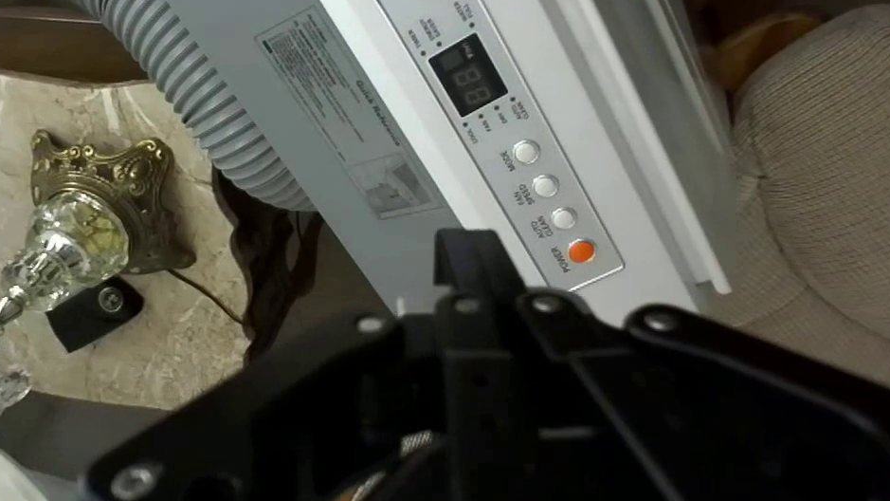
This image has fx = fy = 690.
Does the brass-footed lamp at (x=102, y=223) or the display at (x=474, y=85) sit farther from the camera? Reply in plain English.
Of the brass-footed lamp at (x=102, y=223) and the display at (x=474, y=85), the one sitting further away is the brass-footed lamp.
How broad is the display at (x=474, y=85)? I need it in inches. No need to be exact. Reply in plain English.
The display at (x=474, y=85) is approximately 1 in in width.
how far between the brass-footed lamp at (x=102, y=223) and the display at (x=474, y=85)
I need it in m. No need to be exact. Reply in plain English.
Going straight from the brass-footed lamp at (x=102, y=223) to the display at (x=474, y=85) covers 0.53 m.
